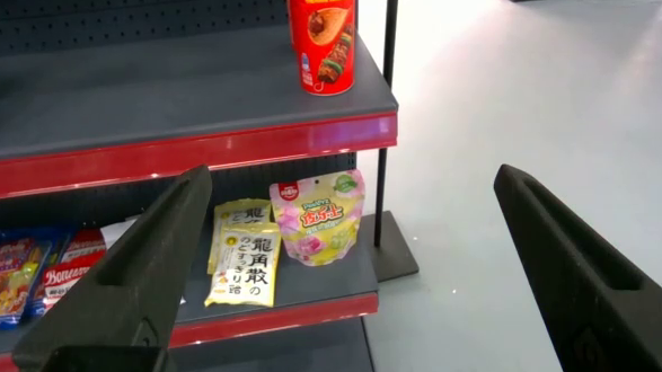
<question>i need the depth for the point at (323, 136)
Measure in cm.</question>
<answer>Roughly 42.8 cm from the viewpoint.</answer>
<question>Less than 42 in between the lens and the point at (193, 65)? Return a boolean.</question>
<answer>True</answer>
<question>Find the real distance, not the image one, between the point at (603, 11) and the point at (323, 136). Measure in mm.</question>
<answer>The distance is about 3407 mm.</answer>
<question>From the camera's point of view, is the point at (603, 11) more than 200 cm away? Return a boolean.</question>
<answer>True</answer>
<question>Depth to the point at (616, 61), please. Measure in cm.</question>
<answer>Somewhere near 241.3 cm.</answer>
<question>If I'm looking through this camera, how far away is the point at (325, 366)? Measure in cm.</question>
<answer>It's 109.2 cm away.</answer>
